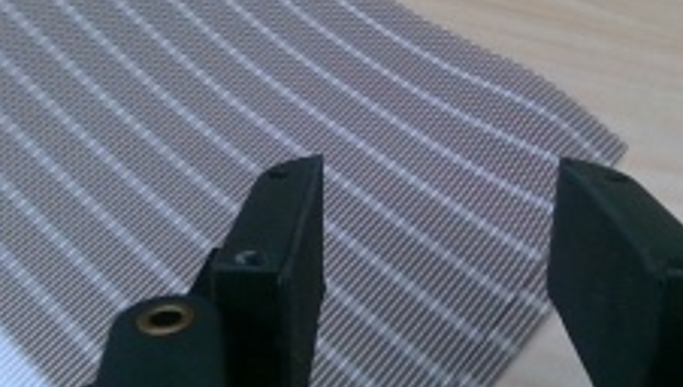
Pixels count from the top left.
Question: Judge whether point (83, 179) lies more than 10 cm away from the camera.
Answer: Yep

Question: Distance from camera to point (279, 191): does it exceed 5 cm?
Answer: Yep

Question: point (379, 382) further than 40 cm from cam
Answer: Nope

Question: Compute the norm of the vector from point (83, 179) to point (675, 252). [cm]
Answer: 17.4 cm

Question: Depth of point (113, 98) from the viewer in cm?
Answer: 21.8 cm

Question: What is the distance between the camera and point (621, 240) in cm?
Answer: 8.0 cm

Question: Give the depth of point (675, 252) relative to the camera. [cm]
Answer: 7.4 cm

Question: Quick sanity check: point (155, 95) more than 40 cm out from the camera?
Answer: Nope

